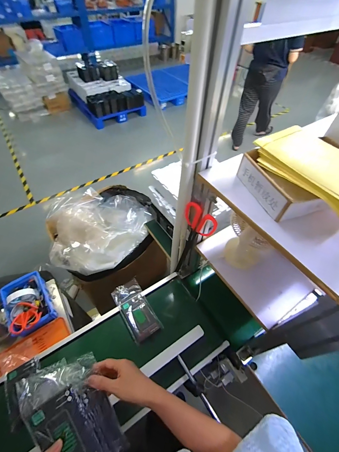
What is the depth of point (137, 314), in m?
0.725
